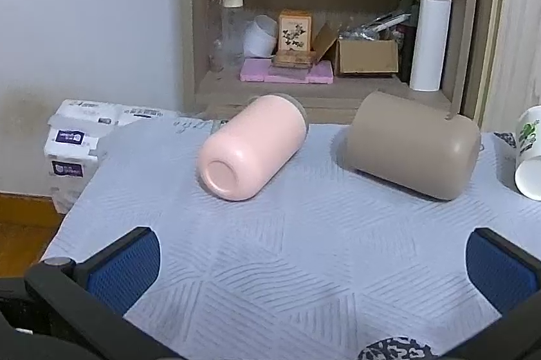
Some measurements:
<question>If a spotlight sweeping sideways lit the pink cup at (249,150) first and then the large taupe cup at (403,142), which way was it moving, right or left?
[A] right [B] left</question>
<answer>[A]</answer>
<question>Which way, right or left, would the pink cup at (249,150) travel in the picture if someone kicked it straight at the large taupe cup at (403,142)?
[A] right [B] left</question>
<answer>[A]</answer>
